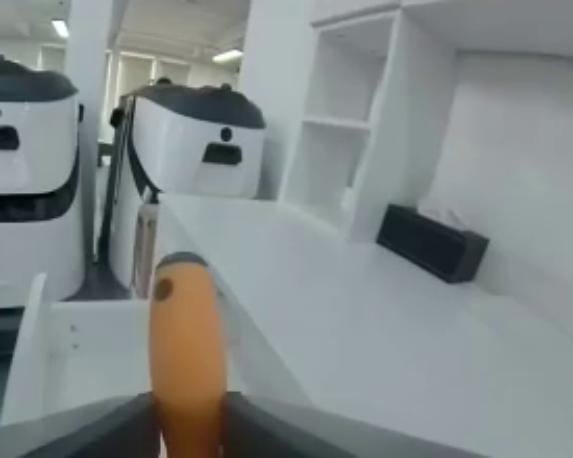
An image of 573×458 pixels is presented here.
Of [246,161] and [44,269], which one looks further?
[246,161]

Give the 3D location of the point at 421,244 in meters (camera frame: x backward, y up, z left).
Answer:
(-0.677, -0.032, -0.289)

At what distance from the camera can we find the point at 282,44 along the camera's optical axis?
1.378 metres

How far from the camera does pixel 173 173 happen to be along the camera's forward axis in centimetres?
103.4

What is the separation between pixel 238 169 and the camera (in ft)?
3.937

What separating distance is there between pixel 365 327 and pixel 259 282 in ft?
0.488

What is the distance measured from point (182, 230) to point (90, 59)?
1.325m

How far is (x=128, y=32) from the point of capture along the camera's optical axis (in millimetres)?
3396

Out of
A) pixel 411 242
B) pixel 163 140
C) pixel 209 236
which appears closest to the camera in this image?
pixel 209 236

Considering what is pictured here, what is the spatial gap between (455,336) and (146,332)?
43.0cm

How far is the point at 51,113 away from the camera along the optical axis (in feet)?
2.474

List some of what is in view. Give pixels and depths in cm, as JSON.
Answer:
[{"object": "drawer", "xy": [61, 332], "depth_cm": 32.0}, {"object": "orange handle", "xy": [188, 392], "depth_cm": 9.5}]

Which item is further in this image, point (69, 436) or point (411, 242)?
point (411, 242)

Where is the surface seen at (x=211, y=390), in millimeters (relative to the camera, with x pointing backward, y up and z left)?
(-99, -56, 24)

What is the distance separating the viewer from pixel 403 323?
1.390ft

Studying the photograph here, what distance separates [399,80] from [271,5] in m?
1.191

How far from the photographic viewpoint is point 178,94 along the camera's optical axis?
1031 mm

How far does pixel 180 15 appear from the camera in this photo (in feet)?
11.913
